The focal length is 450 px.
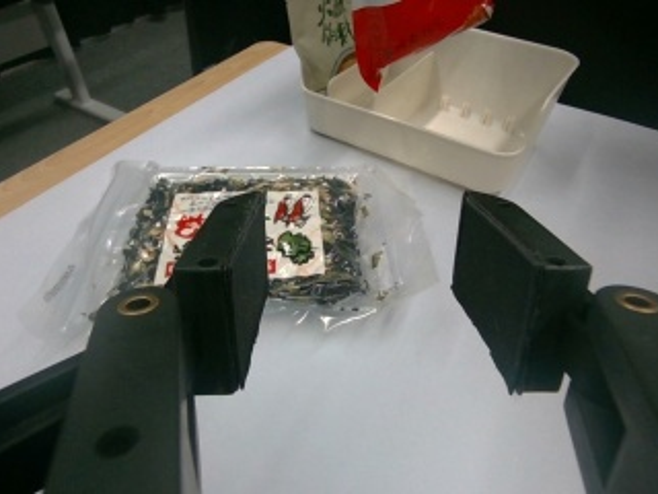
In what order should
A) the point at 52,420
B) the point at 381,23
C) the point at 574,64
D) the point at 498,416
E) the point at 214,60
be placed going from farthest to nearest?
the point at 214,60
the point at 574,64
the point at 381,23
the point at 498,416
the point at 52,420

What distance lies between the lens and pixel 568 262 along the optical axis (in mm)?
76

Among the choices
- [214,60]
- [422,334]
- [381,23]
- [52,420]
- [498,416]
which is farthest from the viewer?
[214,60]

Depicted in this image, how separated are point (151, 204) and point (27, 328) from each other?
125mm

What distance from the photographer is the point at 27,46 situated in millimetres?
1548

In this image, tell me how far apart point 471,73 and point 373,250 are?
25.6 cm

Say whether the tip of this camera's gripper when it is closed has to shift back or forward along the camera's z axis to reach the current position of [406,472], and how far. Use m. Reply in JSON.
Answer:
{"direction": "forward", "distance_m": 0.133}

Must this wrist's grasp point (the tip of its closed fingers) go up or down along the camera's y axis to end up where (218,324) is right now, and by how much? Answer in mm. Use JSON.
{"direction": "down", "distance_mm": 18}

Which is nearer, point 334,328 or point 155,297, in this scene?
point 155,297

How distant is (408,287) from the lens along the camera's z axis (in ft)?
1.02

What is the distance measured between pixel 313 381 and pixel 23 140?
1771 millimetres

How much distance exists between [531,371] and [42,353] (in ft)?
1.00

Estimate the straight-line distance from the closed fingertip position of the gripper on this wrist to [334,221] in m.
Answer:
0.25

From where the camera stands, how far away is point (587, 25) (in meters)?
0.67

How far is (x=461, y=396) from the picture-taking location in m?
0.27

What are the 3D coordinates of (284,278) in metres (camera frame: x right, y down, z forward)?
(-0.030, 0.022, 0.310)

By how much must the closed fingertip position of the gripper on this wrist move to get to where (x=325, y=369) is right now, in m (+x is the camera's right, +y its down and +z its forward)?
(-0.008, 0.082, 0.175)

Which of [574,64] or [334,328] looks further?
[574,64]

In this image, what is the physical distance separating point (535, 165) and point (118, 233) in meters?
0.39

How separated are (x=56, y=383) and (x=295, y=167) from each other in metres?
0.38

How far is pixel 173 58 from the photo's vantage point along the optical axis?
2.12 metres

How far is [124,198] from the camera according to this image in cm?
37.3

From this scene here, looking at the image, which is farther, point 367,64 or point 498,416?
point 367,64

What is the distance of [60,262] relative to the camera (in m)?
0.33

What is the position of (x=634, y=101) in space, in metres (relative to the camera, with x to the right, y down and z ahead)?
(0.475, -0.225, 0.682)

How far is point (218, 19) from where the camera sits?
1.46 meters

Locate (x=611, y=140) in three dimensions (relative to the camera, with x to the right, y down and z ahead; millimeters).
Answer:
(309, -116, 480)
